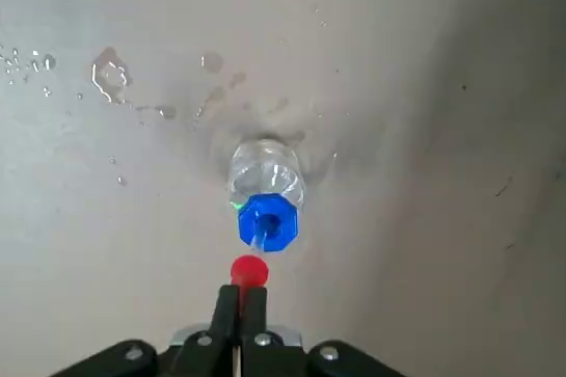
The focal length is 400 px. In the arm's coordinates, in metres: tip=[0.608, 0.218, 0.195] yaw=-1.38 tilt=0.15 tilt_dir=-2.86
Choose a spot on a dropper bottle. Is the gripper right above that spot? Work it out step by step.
Dropper bottle: at (266, 186)
Going straight down, the gripper lands at: (250, 220)
Error right in the image ≈ 0.009 m
Error up in the image ≈ 0.008 m
Image right, in the arm's axes = (cos(yaw), sin(yaw)) = (cos(-1.38), sin(-1.38)) = (0.190, -0.982)
Image up, in the arm's axes = (-sin(yaw), cos(yaw)) = (0.982, 0.190)
Move = error right × image right + error up × image up = 0.009 × (0.190, -0.982) + 0.008 × (0.982, 0.190) = (0.010, -0.007) m
Target = tip + move = (0.608, 0.218) + (0.010, -0.007) = (0.618, 0.211) m
Length of the move = √(0.010² + (-0.007)²) = 0.012 m
Lined up (within 0.02 m)? 0.012 < 0.02, so yes
